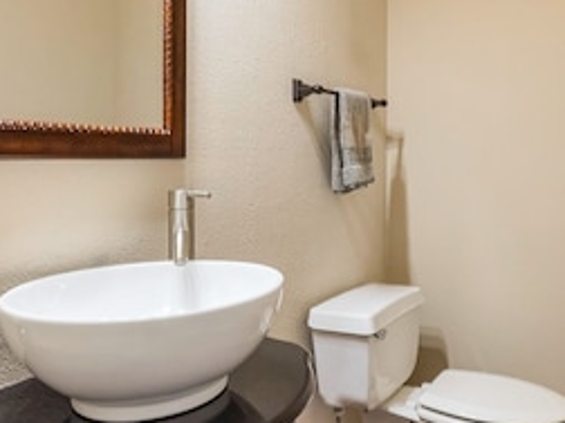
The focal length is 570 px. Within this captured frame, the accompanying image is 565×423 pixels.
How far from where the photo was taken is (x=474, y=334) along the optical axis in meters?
2.11

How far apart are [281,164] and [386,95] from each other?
0.76 meters

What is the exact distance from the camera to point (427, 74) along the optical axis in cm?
212

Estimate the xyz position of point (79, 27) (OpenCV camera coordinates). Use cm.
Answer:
(-39, -37, 119)

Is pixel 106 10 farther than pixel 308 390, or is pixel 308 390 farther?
pixel 106 10

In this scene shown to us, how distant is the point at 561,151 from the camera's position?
1.86 m

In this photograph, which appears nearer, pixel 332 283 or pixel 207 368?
pixel 207 368

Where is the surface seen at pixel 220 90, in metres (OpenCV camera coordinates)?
(-0.14, -0.31, 1.45)

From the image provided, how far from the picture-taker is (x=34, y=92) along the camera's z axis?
1.10m

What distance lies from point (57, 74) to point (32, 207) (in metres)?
0.26

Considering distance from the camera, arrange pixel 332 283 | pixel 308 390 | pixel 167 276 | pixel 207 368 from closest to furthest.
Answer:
pixel 207 368 < pixel 308 390 < pixel 167 276 < pixel 332 283

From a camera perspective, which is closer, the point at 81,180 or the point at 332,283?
the point at 81,180

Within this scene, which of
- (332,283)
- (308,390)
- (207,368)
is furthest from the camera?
(332,283)

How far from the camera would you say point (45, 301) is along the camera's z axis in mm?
1006

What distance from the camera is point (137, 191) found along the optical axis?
1.28 meters

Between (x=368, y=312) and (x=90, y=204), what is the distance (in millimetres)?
861

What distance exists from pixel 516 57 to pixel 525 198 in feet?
1.70

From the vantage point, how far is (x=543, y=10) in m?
1.84

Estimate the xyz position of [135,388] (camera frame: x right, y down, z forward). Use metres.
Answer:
(-0.18, 0.22, 0.81)

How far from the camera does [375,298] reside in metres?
1.83

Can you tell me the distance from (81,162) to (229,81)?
46 centimetres

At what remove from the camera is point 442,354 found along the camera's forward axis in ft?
7.19

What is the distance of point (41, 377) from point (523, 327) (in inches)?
66.1
